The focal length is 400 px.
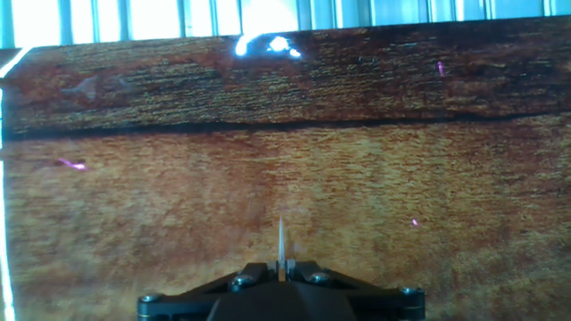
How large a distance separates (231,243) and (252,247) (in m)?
0.014

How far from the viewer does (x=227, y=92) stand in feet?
0.885

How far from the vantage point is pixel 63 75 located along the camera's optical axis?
0.271 m

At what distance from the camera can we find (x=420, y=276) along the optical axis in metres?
0.269

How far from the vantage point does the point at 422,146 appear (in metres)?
0.269

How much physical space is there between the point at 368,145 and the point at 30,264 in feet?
0.787

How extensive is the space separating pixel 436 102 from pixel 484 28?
0.190 feet

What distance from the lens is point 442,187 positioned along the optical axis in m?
0.269

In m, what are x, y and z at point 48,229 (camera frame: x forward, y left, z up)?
(0.271, 0.160, -0.049)

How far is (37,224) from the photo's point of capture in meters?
0.271

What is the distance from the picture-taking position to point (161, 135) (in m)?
0.270

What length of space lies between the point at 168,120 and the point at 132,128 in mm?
24

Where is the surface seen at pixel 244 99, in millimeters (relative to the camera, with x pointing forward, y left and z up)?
(270, 30, 38)

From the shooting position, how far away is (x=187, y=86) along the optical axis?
270 mm

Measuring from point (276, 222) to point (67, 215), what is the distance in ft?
0.458

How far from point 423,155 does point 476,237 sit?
65 millimetres

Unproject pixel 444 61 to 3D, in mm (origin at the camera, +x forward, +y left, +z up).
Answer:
(269, -104, 63)

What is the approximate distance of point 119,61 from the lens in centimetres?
27.1
